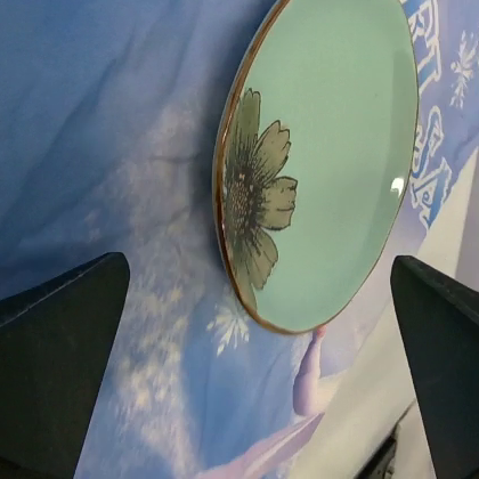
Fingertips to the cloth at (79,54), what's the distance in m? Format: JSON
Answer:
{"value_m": 0.087}
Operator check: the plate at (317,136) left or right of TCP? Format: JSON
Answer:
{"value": "right"}
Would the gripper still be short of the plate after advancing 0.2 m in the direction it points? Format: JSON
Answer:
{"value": false}
